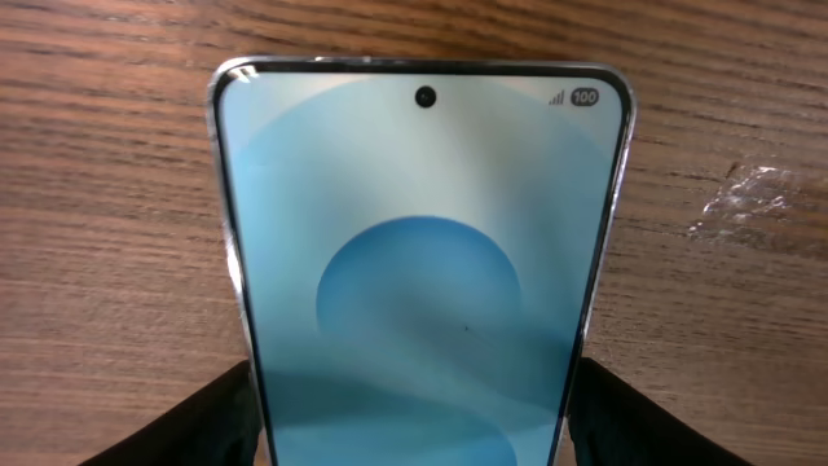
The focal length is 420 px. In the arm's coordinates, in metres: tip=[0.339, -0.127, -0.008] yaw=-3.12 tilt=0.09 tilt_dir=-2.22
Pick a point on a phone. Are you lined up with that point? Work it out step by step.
Phone: at (421, 174)
Going straight down, the gripper lands at: (410, 382)
Offset right in the picture ~ 0.001 m
Offset up in the picture ~ 0.050 m
Picture right, in the arm's axes = (cos(yaw), sin(yaw)) = (cos(-3.12), sin(-3.12)) = (-1.000, -0.022)
Picture up, in the arm's axes = (-sin(yaw), cos(yaw)) = (0.022, -1.000)
Move = offset right * picture right + offset up * picture up = 0.001 * (-1.000, -0.022) + 0.050 * (0.022, -1.000) = (0.000, -0.050) m
New position = tip + move = (0.339, -0.127) + (0.000, -0.050) = (0.339, -0.177) m
Distance to move = sqrt(0.000**2 + (-0.050)**2) = 0.050 m
Lined up (within 0.02 m)? 0.050 >= 0.02, so no
